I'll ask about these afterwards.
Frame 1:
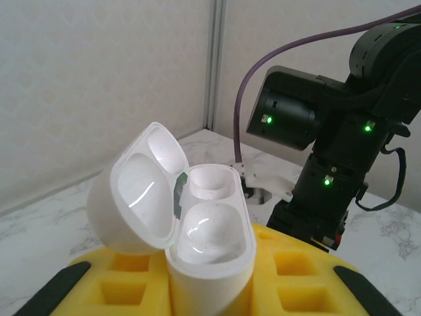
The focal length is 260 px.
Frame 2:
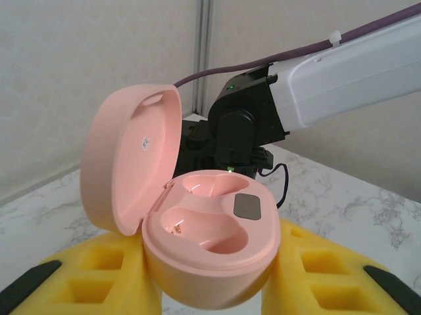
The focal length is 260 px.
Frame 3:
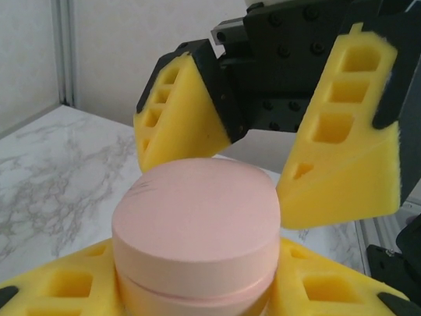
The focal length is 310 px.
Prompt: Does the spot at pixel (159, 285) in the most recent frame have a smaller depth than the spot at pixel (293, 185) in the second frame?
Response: yep

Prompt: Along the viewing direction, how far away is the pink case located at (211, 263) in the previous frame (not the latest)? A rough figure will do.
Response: approximately 0.06 m

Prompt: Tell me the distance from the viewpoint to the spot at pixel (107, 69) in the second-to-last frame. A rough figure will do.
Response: approximately 0.57 m

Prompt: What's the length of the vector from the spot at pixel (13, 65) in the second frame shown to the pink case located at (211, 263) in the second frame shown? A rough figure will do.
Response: approximately 0.51 m

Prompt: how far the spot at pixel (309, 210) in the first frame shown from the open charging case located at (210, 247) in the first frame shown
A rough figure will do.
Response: approximately 0.22 m

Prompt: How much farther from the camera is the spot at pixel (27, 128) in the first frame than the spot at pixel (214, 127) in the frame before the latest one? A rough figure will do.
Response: 0.23 m

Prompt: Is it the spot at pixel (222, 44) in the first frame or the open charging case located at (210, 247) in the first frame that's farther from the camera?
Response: the spot at pixel (222, 44) in the first frame

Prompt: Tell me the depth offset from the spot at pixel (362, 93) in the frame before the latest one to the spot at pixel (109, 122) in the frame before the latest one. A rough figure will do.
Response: approximately -0.14 m

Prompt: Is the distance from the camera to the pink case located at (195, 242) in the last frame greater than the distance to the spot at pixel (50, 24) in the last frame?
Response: nope

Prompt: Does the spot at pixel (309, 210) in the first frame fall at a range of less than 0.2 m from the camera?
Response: nope

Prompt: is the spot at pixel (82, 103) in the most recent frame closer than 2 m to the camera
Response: yep

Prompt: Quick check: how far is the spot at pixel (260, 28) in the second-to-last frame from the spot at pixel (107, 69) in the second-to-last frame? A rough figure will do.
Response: approximately 0.41 m

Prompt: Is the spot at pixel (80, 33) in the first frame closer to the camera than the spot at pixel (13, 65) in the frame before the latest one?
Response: nope

